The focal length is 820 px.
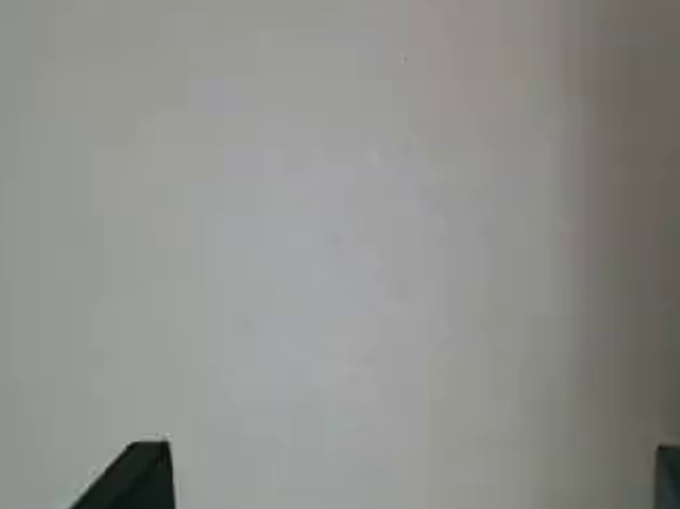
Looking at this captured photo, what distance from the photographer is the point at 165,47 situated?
2.033 feet

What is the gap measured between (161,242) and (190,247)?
0.023m

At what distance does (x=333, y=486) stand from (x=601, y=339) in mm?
243

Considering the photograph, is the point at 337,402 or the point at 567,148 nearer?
the point at 567,148

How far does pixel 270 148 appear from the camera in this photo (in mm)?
623

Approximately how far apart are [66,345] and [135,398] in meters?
0.068

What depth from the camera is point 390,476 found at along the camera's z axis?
0.665m

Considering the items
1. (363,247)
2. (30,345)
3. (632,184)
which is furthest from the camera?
(30,345)

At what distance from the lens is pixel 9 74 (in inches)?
25.30

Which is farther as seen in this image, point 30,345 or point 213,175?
point 30,345

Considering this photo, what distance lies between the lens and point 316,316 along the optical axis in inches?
25.43

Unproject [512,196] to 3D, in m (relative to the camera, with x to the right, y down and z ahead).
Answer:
(0.130, -0.043, 0.602)

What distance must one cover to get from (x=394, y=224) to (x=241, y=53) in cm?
17.0

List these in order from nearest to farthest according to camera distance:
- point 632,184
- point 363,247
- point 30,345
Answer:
point 632,184, point 363,247, point 30,345

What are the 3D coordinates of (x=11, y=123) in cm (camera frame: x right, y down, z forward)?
(-24.5, -10.1, 65.1)

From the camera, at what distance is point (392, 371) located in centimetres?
64.6

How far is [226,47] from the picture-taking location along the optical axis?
612 mm

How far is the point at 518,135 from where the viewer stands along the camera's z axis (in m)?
0.592

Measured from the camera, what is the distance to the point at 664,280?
0.598 meters

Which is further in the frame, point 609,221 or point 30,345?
point 30,345

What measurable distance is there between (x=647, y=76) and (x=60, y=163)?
44.6 centimetres

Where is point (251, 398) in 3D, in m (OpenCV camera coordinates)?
(-0.067, 0.112, 0.668)

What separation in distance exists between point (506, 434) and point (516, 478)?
1.50 inches
